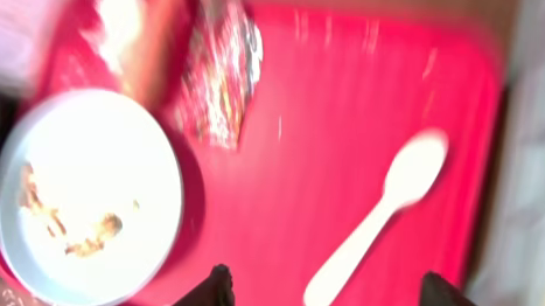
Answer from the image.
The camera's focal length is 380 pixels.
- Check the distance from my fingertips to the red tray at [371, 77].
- The fingertips are 24.9 cm from the red tray.
